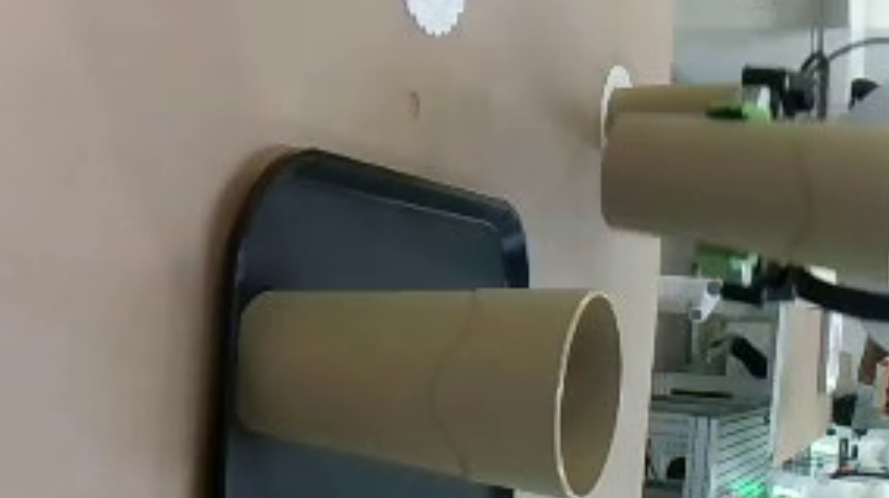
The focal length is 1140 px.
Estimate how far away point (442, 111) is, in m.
0.666
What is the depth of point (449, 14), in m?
0.658
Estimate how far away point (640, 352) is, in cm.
113.1
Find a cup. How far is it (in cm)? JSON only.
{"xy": [493, 386], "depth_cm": 42.7}
